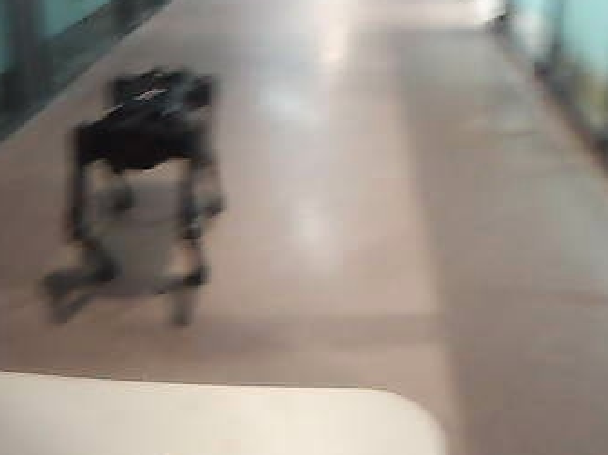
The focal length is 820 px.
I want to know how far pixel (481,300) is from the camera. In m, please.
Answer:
about 2.24 meters
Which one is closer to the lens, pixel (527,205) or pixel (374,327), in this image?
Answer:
pixel (374,327)
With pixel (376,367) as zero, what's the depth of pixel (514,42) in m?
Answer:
about 2.98 meters
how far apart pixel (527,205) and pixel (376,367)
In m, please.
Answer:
about 1.15 meters
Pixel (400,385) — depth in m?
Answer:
about 1.88 meters
